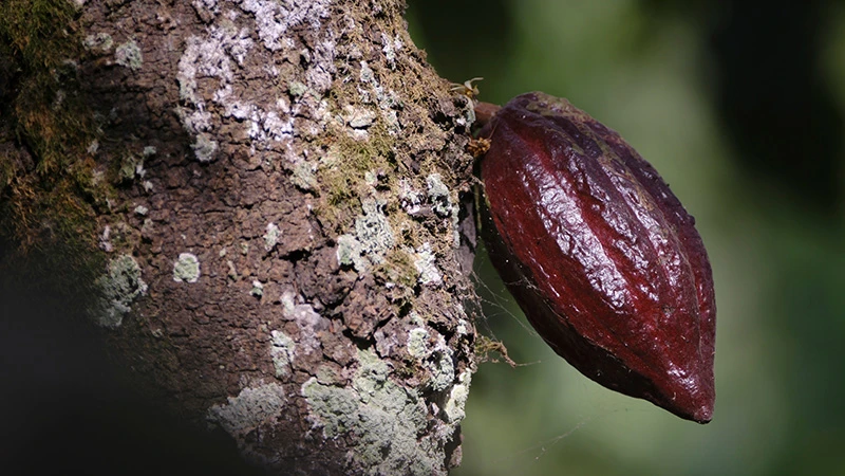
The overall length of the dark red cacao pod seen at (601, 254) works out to six inches.
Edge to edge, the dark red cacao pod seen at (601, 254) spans three inches.
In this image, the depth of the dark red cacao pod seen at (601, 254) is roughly eighteen inches.
